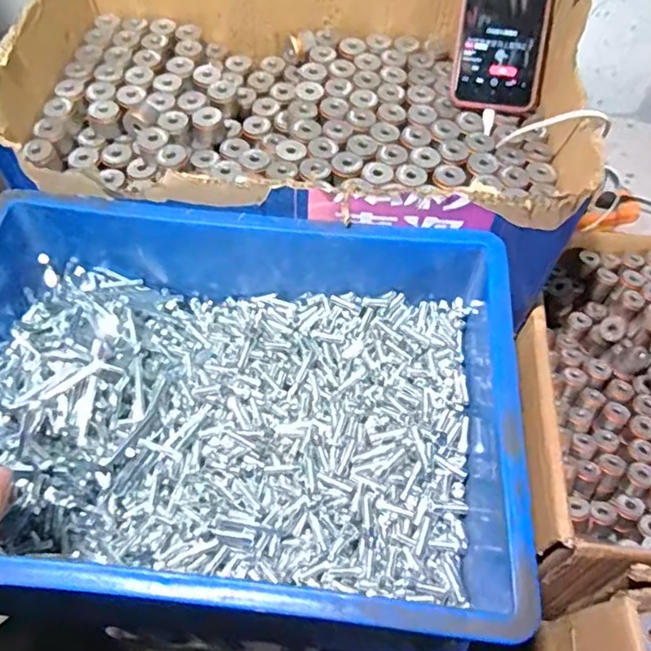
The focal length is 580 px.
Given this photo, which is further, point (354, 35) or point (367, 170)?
point (354, 35)

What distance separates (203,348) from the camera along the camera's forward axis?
0.496 meters

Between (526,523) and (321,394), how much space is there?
0.666 ft

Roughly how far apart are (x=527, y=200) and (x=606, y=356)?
0.740ft

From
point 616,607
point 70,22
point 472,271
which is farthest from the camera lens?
point 70,22

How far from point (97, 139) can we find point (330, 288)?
0.859ft

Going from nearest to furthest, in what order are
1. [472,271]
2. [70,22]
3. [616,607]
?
[616,607]
[472,271]
[70,22]

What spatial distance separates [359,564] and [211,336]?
0.226 metres

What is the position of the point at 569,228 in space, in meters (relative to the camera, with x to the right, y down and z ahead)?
(0.208, -0.079, 0.499)

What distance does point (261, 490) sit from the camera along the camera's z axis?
16.63 inches

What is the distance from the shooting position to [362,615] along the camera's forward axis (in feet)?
0.959

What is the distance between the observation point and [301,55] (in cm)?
61.0

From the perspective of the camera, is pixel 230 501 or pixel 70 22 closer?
pixel 230 501

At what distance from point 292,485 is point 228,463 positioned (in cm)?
5.1

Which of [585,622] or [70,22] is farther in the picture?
[70,22]

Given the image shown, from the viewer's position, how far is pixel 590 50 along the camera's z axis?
116.4 cm

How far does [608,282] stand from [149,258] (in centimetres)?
45.7

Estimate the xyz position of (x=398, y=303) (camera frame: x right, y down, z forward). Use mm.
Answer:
(63, -16, 497)

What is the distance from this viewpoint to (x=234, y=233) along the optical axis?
0.468 m

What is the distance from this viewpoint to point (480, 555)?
15.17 inches

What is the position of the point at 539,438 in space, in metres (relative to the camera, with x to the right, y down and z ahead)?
(0.182, 0.098, 0.481)

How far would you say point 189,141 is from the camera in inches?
21.73

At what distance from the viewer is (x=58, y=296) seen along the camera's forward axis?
1.592 ft
